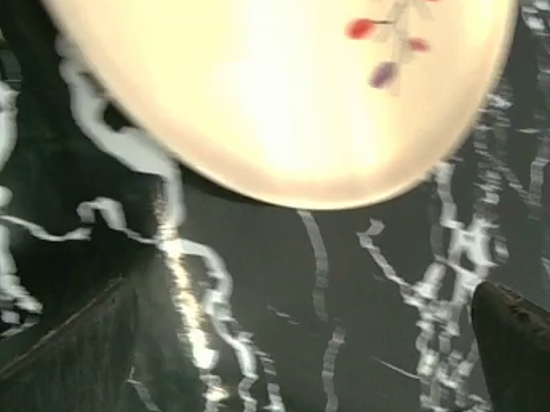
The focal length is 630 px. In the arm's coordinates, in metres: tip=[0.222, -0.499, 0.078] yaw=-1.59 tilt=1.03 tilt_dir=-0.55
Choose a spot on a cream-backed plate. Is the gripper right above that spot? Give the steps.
Cream-backed plate: pixel (291, 0)
Spot straight below the gripper: (178, 275)
Offset right in the picture ≈ 0.037 m
Offset up in the picture ≈ 0.092 m
Picture right, in the arm's axes = (cos(yaw), sin(yaw)) = (cos(-1.59), sin(-1.59)) = (-0.019, -1.000)
Picture up, in the arm's axes = (-sin(yaw), cos(yaw)) = (1.000, -0.019)
Move = offset right * picture right + offset up * picture up = 0.037 * (-0.019, -1.000) + 0.092 * (1.000, -0.019) = (0.091, -0.039) m
Target = tip + move = (0.222, -0.499) + (0.091, -0.039) = (0.313, -0.538) m
Distance to move = sqrt(0.091^2 + (-0.039)^2) = 0.099 m
Lined up (within 0.02 m)? 0.099 >= 0.02, so no
